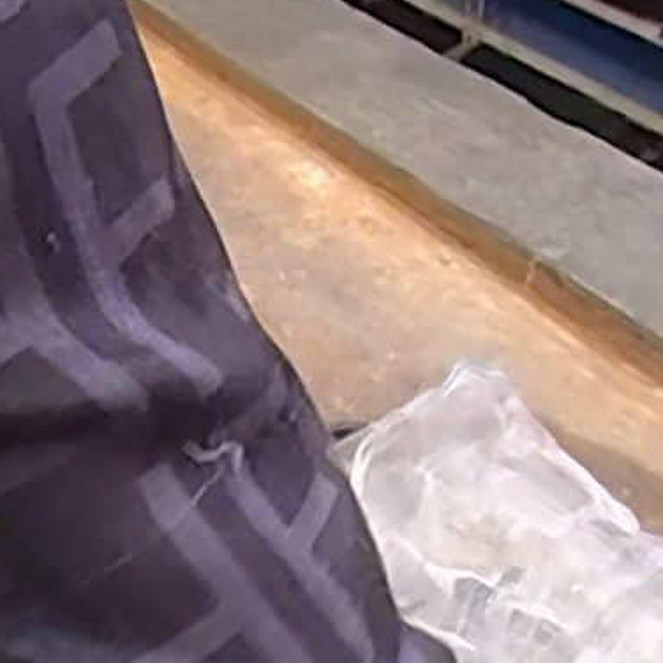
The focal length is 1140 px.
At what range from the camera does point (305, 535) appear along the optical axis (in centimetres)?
18.0

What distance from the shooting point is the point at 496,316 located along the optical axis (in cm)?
102.7

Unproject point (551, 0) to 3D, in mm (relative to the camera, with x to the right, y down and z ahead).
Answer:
(267, -400, 1419)

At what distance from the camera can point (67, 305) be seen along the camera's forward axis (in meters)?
0.152

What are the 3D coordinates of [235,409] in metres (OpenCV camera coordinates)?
(-0.014, 0.012, 0.167)

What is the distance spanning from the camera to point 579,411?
92.8 centimetres

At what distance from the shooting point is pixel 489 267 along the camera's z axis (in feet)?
3.486

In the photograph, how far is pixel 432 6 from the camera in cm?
155.4

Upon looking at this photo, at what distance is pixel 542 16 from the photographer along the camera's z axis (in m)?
1.441

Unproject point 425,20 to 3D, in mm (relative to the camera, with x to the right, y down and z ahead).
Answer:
(128, -418, 1575)

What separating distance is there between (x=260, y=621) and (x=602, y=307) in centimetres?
84.9

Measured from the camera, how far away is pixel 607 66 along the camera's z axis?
4.551ft

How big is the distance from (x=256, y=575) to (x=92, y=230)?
5.7cm

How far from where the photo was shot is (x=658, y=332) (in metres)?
0.938
